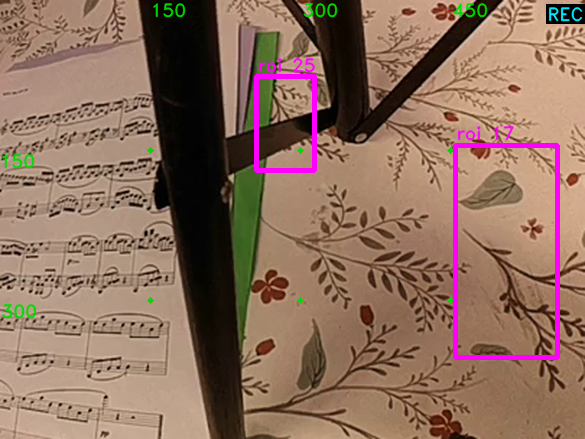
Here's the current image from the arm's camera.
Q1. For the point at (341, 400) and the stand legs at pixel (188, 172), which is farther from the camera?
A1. The point at (341, 400)

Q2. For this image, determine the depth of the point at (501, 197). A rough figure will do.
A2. About 23 cm

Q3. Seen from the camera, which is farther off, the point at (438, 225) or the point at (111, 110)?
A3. The point at (111, 110)

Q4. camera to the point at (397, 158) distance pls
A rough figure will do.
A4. About 25 cm

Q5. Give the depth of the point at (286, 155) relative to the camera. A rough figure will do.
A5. About 26 cm

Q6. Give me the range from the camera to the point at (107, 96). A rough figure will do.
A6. About 30 cm

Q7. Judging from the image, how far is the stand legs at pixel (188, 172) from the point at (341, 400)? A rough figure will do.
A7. About 15 cm

